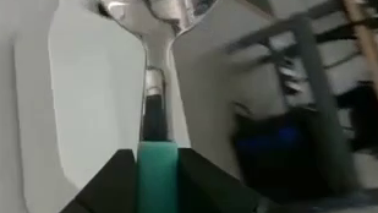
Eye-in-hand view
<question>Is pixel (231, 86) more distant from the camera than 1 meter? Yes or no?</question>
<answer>yes</answer>
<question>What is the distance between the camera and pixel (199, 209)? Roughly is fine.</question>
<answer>8 centimeters</answer>
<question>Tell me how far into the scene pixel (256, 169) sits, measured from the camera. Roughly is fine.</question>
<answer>245 centimeters</answer>
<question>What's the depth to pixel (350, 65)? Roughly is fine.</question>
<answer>260 centimeters</answer>
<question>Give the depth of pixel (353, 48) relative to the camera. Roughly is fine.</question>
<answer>260 centimeters</answer>
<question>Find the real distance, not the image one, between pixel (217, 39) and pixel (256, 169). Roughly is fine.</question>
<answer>88 centimeters</answer>
